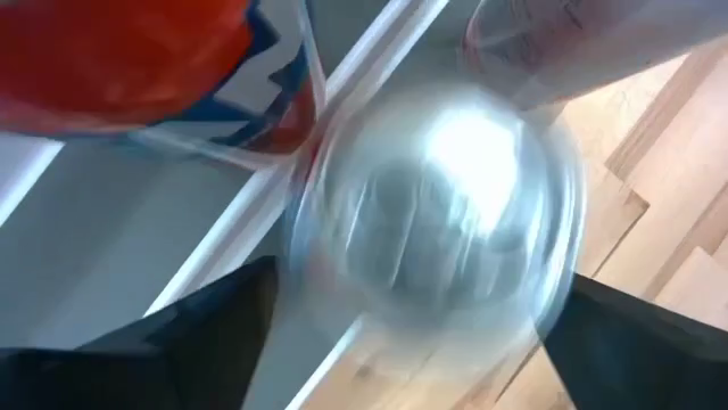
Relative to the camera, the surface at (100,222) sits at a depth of 147 millimeters.
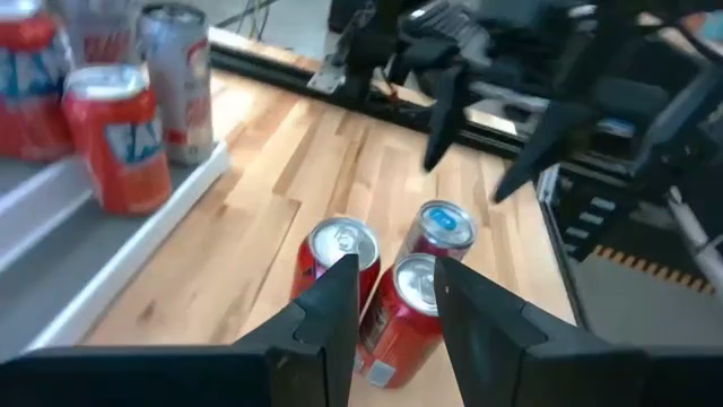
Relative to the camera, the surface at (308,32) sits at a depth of 3371 millimeters.
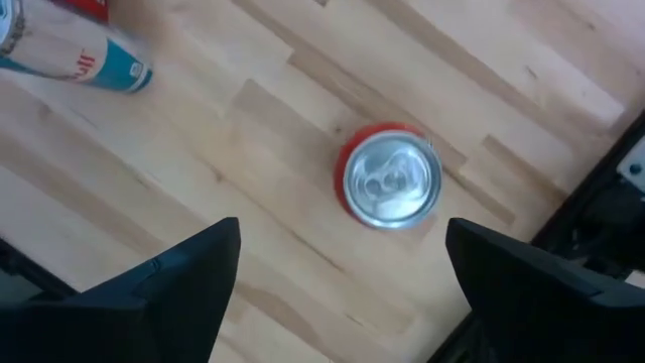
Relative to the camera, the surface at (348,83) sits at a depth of 292 millimeters.
